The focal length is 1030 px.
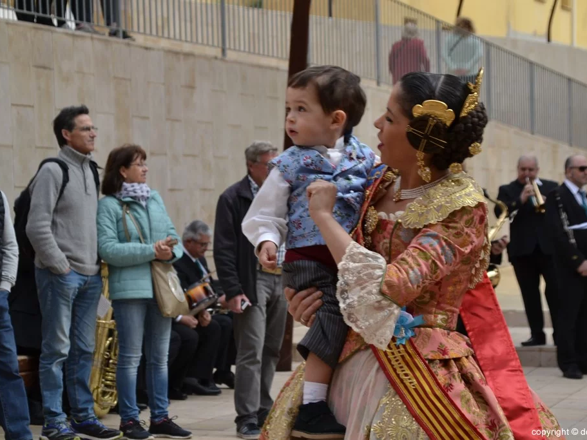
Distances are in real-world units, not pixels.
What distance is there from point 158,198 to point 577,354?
4.70 m

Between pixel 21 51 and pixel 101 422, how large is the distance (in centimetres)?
334

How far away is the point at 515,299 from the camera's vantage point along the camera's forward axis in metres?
13.6

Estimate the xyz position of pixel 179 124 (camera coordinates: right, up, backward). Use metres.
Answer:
(-1.19, 0.99, -10.77)

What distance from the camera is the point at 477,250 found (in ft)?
9.93

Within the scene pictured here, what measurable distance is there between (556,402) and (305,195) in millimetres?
5639

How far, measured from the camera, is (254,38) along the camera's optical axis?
40.7 feet

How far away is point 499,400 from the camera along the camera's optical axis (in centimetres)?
309

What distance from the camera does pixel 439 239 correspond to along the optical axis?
2.92 meters

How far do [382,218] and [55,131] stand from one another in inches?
170

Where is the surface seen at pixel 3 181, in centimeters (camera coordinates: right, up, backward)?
(-238, 31, -852)

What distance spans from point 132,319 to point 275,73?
6.05 metres

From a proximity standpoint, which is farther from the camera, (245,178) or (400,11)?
(400,11)

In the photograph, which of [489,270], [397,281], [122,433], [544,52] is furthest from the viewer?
[544,52]

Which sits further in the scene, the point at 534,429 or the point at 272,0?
the point at 272,0

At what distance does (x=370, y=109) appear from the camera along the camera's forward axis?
14.2 meters

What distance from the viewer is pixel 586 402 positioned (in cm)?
835

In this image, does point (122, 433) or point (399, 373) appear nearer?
point (399, 373)

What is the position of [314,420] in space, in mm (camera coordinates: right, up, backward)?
(61, -596, -3062)

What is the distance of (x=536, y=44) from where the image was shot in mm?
22622

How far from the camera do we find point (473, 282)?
315cm

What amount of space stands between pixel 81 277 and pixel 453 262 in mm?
4203

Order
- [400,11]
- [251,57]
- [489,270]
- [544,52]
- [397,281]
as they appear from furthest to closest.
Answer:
1. [544,52]
2. [400,11]
3. [251,57]
4. [489,270]
5. [397,281]
